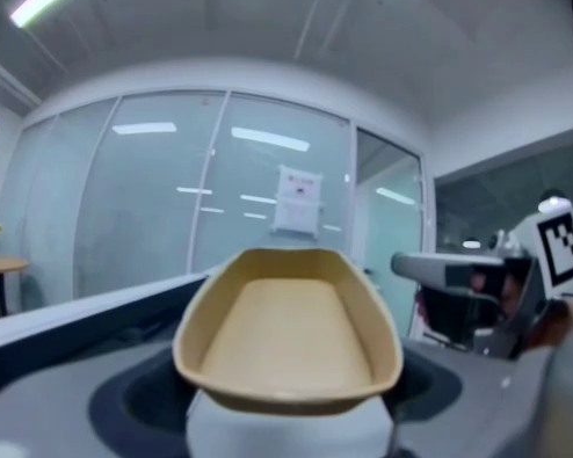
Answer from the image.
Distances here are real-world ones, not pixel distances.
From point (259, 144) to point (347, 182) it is 72 cm.
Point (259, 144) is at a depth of 124 cm.
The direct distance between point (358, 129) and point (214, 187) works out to 137 cm.
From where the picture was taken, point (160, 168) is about 107 cm away.
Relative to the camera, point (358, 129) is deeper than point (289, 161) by 23 cm.
